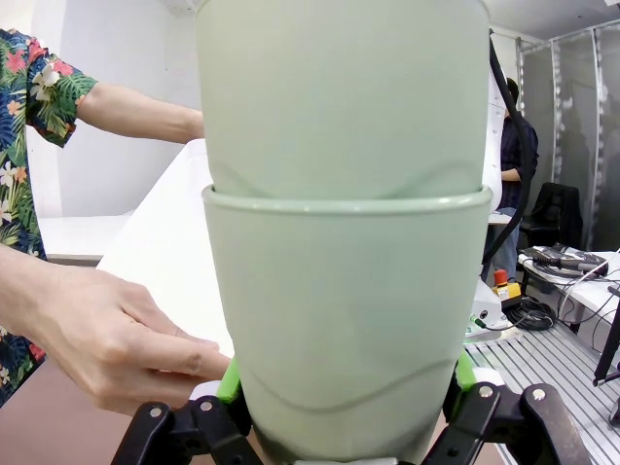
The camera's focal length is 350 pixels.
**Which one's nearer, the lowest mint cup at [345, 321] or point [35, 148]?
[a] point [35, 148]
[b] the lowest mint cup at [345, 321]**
b

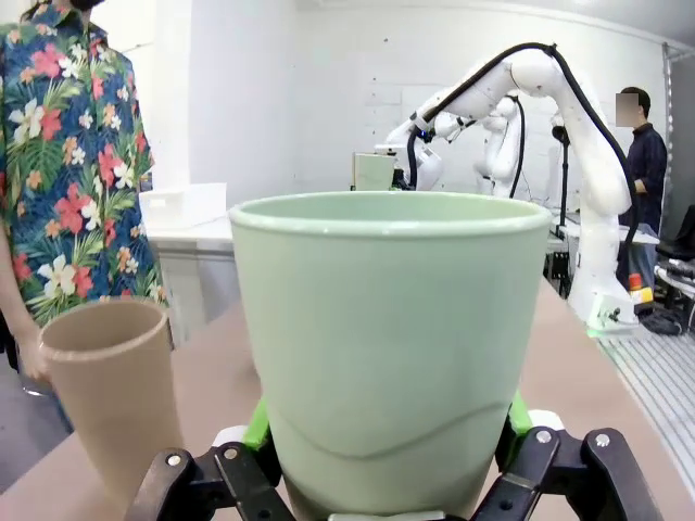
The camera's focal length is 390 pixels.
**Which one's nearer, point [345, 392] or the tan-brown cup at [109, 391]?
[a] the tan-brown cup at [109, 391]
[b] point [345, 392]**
b

